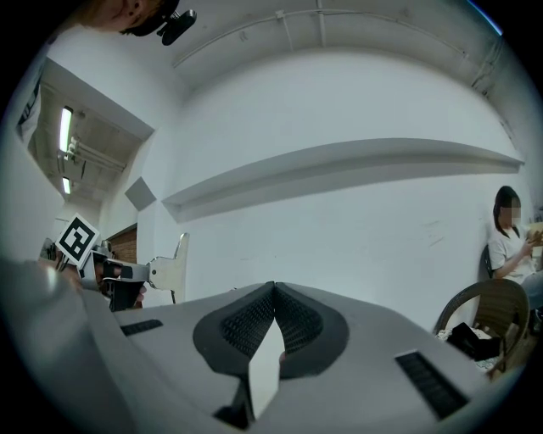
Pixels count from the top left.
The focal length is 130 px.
What's the camera's distance to pixel [182, 152]? -> 80.6 cm.
Depth of pixel [352, 284] from the viewer? -> 51.4 cm.
Which is closer: pixel [310, 253], pixel [197, 146]? -> Pixel [310, 253].
Give the depth of pixel [257, 108] relative to the camera. -> 66.6 cm.
If you stretched a string from pixel [182, 152] straight to pixel [310, 253], how long would it be? -> 113.4 cm.
Given pixel [276, 151] and pixel [308, 194], return the one farther from the camera. -> Pixel [308, 194].
Could you work out the distance between pixel [308, 194] and pixel [352, 284]? -> 49.8 cm.
What is the distance between pixel [197, 146] and pixel [257, 108], measured point to point? -> 48.5 cm.
